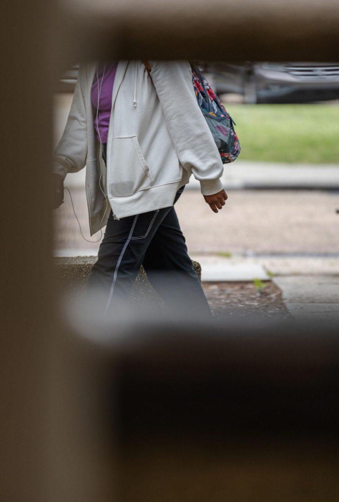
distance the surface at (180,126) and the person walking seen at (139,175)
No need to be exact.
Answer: Approximately 0.3 m.
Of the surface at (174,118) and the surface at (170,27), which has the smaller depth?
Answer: The surface at (170,27).
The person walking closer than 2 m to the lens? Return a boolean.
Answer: False
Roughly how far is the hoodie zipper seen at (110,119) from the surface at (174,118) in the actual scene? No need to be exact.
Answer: Approximately 0.3 m.
